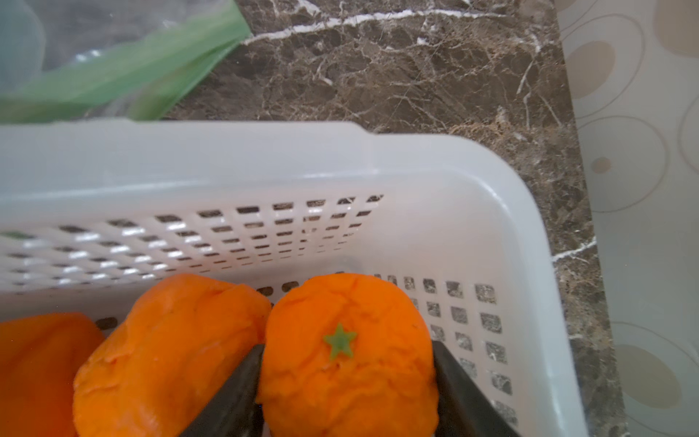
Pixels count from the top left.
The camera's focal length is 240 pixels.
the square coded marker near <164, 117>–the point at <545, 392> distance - Not in frame.
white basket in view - Yes.
